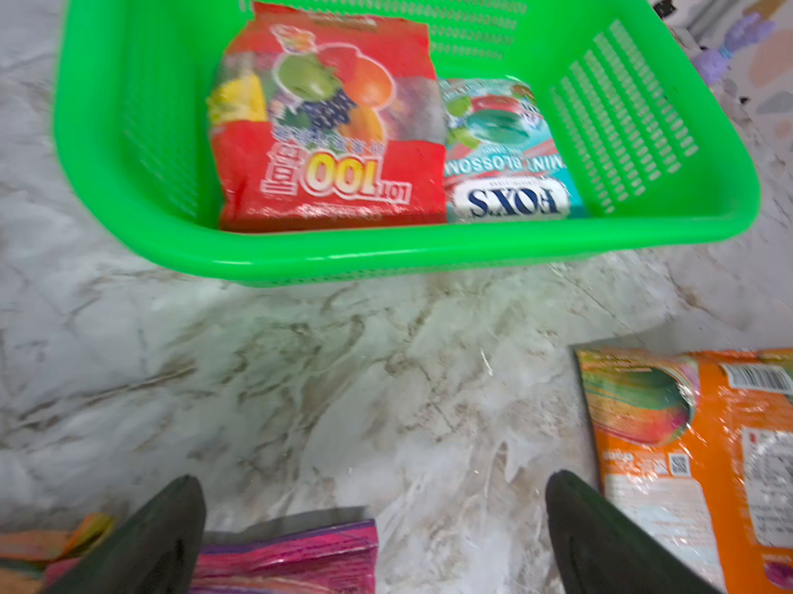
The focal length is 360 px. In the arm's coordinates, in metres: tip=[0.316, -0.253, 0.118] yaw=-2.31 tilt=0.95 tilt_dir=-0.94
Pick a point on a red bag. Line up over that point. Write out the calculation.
Red bag: at (325, 105)
Where the gripper would land: (322, 485)
Gap right in the image ≈ -0.019 m
Gap up in the image ≈ 0.178 m
Image right, in the arm's axes = (cos(yaw), sin(yaw)) = (cos(-2.31), sin(-2.31)) = (-0.674, -0.739)
Image up, in the arm's axes = (-sin(yaw), cos(yaw)) = (0.739, -0.674)
Move = gap right × image right + gap up × image up = -0.019 × (-0.674, -0.739) + 0.178 × (0.739, -0.674) = (0.144, -0.106) m
New position = tip + move = (0.316, -0.253) + (0.144, -0.106) = (0.460, -0.359) m
Length of the move = √(0.144² + (-0.106)²) = 0.179 m
Already lined up (within 0.02 m)? 0.179 ≥ 0.02, so no
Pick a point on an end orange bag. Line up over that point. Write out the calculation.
End orange bag: at (712, 426)
Where the gripper would land: (322, 485)
Gap right in the image ≈ 0.214 m
Gap up in the image ≈ 0.028 m
Image right, in the arm's axes = (cos(yaw), sin(yaw)) = (cos(-2.31), sin(-2.31)) = (-0.674, -0.739)
Image up, in the arm's axes = (-sin(yaw), cos(yaw)) = (0.739, -0.674)
Move = gap right × image right + gap up × image up = 0.214 × (-0.674, -0.739) + 0.028 × (0.739, -0.674) = (-0.124, -0.177) m
New position = tip + move = (0.316, -0.253) + (-0.124, -0.177) = (0.192, -0.430) m
Length of the move = √((-0.124)² + (-0.177)²) = 0.216 m
Already lined up (within 0.02 m)? 0.216 ≥ 0.02, so no
